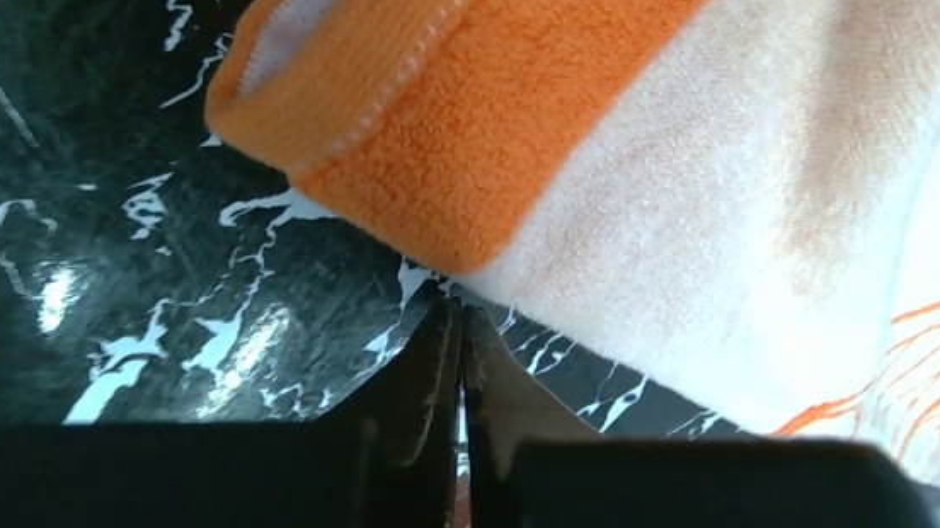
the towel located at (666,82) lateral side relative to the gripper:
Right.
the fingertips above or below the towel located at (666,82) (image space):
Below.
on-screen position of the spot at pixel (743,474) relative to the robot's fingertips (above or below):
Below.
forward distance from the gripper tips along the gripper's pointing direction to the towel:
1.4 cm.
